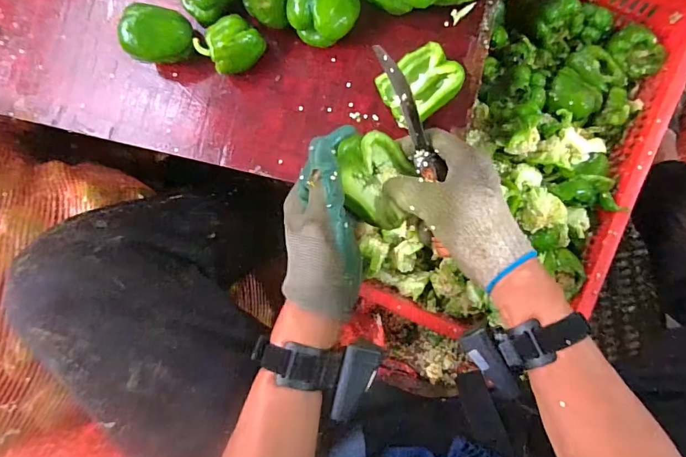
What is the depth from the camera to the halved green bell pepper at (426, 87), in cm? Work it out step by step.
Opposite edges: (392, 117), (461, 64)
Real size across the view ≈ 9.4 cm
Apparent size = √((461 - 392)² + (117 - 64)²) = 87 px
Focal length ≈ 430 px
Depth = focal length · real size / apparent size = 430 · 9.4 / 87 = 46.5 cm
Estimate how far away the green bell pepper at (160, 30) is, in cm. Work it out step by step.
Opposite edges: (117, 33), (193, 33)
Real size across the view ≈ 8.7 cm
Apparent size = 193 - 117 = 76 px
Depth = focal length · real size / apparent size = 430 · 8.7 / 76 = 49.2 cm
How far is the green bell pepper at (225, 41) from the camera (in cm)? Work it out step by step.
Opposite edges: (210, 25), (252, 67)
Real size across the view ≈ 6.7 cm
Apparent size = √((252 - 210)² + (67 - 25)²) = 59 px
Depth = focal length · real size / apparent size = 430 · 6.7 / 59 = 48.8 cm
